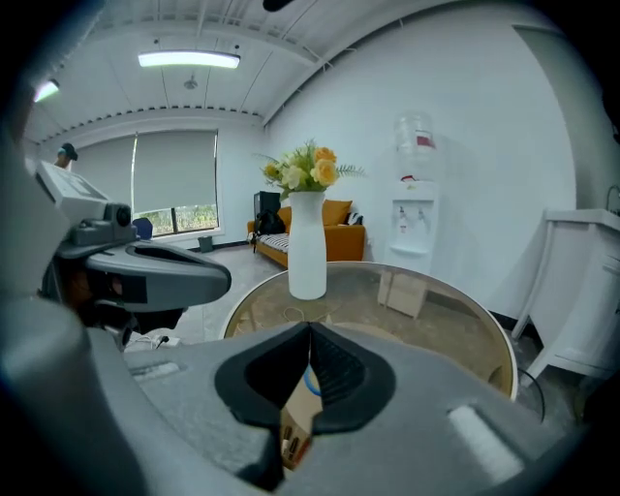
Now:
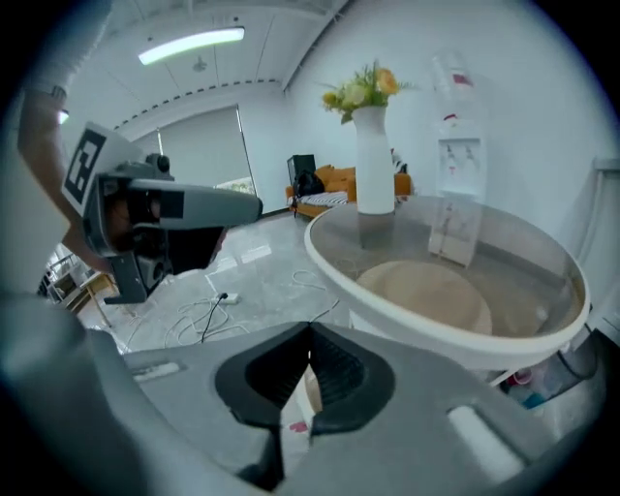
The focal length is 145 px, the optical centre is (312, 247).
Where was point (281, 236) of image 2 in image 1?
[235, 274]
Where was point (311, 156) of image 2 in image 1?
[277, 194]
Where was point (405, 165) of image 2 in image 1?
[361, 217]
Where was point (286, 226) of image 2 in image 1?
[243, 261]
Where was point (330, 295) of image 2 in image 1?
hidden
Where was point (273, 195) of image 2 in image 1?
[236, 226]
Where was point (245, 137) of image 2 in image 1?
[218, 163]
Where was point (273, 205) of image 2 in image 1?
[234, 237]
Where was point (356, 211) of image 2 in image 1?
[290, 288]
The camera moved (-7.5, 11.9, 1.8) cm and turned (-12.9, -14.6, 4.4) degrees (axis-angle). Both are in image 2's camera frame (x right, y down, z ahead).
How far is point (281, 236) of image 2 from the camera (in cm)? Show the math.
In image 1: (235, 274)
Lens distortion: small
Without the rotation = (235, 274) rotated by (12.9, 14.6, -4.4) degrees = (279, 244)
Shift in y = 244 - 236 = 8 px, too small to triangulate
Depth by eye ≈ 171.2 cm
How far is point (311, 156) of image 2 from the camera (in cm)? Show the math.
In image 1: (277, 194)
Lens distortion: too large to triangulate
Depth by eye ≈ 241.9 cm
